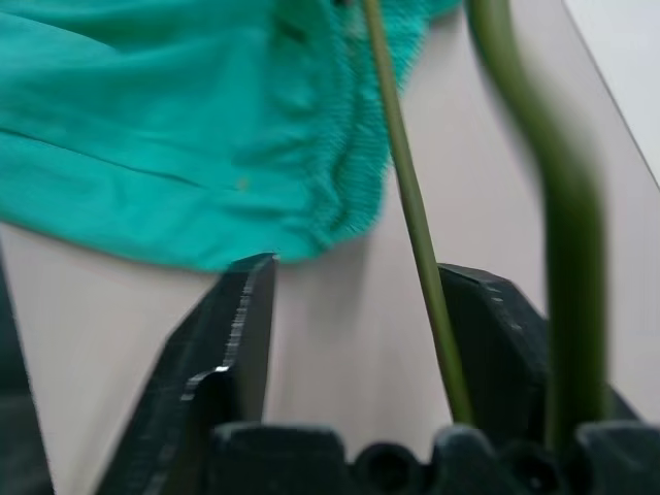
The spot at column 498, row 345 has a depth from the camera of 6.7 cm.
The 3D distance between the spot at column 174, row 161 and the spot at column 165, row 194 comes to 1.6 cm.
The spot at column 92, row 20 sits 19.3 cm from the camera.
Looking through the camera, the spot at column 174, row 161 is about 18.9 cm away.
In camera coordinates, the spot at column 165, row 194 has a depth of 18.5 cm.
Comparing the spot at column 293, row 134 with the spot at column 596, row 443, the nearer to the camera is the spot at column 596, row 443.
